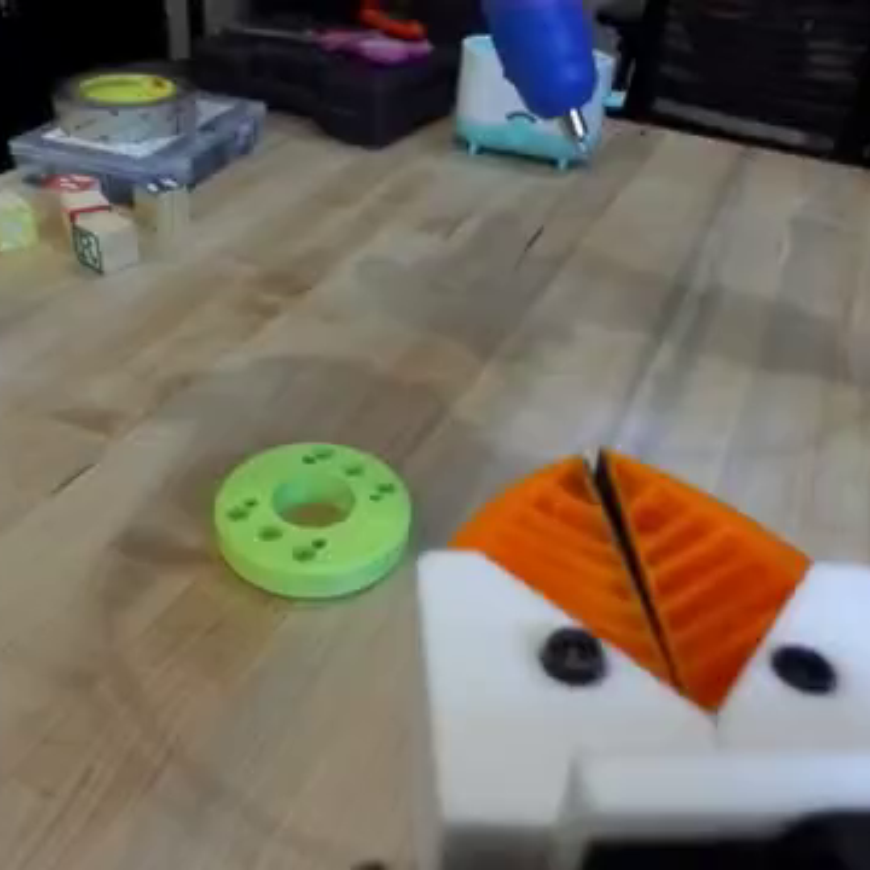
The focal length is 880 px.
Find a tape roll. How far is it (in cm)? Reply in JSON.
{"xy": [124, 107], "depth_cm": 68.5}
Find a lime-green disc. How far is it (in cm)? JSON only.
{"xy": [310, 511], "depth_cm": 41.2}
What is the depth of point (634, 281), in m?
0.633
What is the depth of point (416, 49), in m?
0.833
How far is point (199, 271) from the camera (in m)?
0.606
